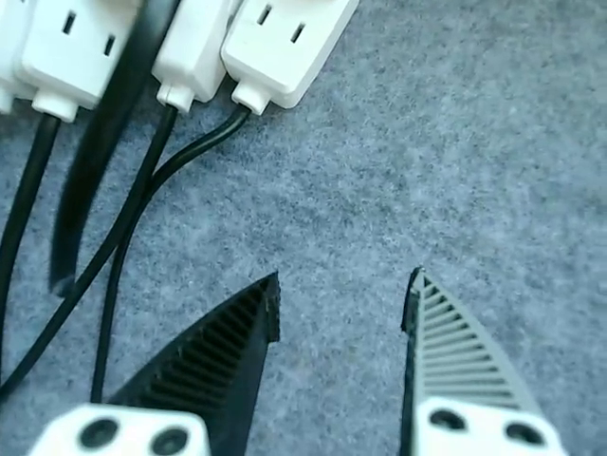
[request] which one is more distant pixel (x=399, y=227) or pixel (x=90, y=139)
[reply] pixel (x=399, y=227)
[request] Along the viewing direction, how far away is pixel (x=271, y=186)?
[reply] ~15.1 centimeters
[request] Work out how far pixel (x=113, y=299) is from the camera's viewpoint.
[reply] ~14.7 centimeters
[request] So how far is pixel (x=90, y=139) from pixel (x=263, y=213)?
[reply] ~7.4 centimeters
